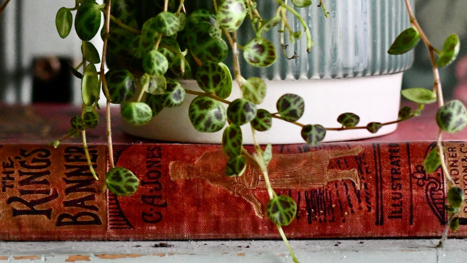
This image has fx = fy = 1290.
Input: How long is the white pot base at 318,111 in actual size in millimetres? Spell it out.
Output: Ninety-three millimetres.
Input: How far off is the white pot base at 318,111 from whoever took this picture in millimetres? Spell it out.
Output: Four hundred thirty-one millimetres.
